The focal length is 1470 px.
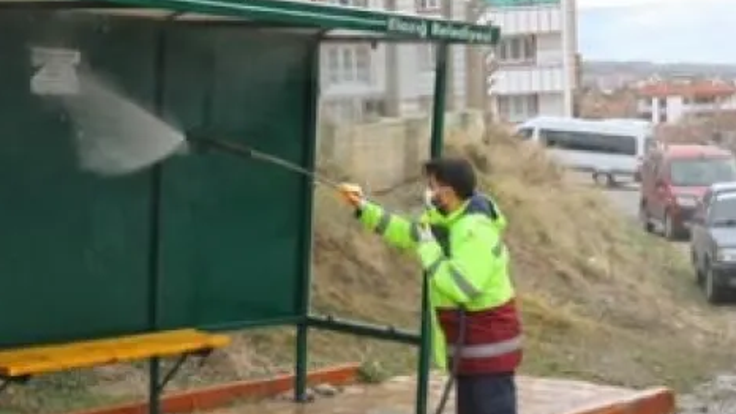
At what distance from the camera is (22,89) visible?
720 cm

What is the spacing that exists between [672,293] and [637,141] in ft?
90.9

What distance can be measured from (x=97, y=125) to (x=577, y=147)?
37.6 meters

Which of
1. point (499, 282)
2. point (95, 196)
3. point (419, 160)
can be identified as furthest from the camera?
point (419, 160)

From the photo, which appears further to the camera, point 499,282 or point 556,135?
point 556,135

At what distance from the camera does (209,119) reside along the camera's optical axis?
8.18 meters

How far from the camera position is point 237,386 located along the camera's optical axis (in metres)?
8.71

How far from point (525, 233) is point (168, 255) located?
306 inches

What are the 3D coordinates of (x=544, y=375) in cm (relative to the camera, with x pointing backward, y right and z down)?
(-1003, 120, 115)

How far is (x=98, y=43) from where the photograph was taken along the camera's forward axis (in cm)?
759

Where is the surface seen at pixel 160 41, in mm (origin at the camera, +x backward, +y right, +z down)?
(-7853, -1096, -872)

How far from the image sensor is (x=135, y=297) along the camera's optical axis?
25.9 ft

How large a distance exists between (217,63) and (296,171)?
2.41ft

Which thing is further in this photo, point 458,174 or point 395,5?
point 395,5

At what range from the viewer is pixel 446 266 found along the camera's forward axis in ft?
19.9

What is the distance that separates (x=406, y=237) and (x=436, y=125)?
1.84m

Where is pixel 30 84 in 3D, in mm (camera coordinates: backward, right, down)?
(-7234, -1635, -594)

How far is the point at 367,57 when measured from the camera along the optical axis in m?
13.3

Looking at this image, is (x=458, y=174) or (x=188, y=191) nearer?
(x=458, y=174)

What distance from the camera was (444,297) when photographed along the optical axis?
6.12 m

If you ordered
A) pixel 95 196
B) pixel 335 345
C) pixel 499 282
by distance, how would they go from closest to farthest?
1. pixel 499 282
2. pixel 95 196
3. pixel 335 345

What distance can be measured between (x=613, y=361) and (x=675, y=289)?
699 cm

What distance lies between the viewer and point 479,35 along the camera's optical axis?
7.83 m
